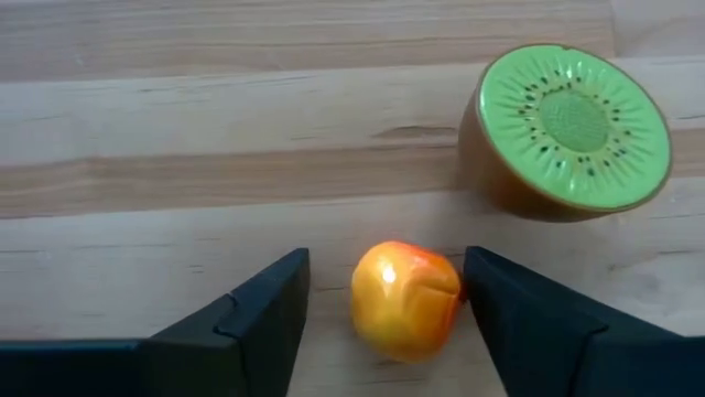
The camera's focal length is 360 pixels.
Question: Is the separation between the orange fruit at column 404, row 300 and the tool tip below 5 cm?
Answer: yep

